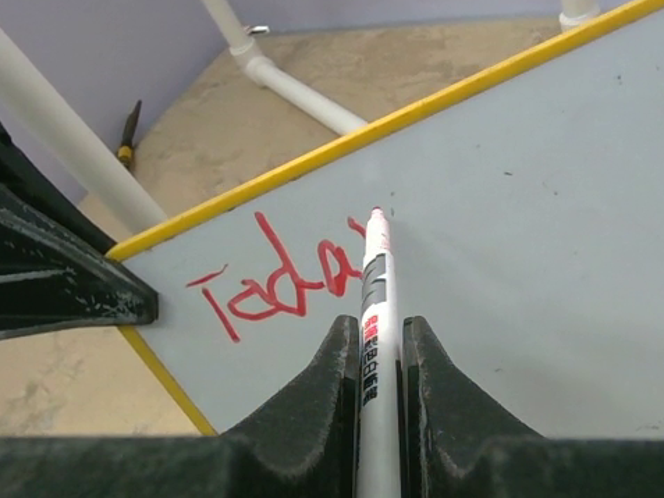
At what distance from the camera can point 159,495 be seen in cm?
3.3

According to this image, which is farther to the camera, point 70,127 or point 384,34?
point 384,34

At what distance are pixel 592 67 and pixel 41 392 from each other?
0.531 m

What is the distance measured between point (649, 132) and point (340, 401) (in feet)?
0.565

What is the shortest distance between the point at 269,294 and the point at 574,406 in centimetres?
14.4

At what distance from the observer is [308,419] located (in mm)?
90

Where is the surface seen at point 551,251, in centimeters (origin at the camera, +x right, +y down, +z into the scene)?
(8.6, 0.1, 23.0)

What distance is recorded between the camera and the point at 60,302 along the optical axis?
23.2 centimetres

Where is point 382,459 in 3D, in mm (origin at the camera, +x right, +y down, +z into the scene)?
(9, 36, 101)

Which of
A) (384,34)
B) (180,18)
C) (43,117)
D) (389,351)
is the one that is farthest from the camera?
(180,18)

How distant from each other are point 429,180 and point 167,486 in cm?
19.9

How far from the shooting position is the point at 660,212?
219 mm

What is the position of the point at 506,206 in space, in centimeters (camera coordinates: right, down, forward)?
(6.6, -1.6, 22.5)

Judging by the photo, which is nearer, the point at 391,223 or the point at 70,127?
the point at 391,223

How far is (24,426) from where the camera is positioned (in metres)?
0.537

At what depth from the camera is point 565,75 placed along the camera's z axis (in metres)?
0.207

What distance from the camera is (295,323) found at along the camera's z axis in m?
0.248

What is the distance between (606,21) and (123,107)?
2.357ft

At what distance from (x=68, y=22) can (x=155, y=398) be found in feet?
1.620

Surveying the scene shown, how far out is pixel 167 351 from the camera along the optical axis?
0.826 ft

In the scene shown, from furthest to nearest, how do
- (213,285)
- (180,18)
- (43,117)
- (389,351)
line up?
(180,18), (43,117), (213,285), (389,351)

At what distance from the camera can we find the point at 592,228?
225 mm
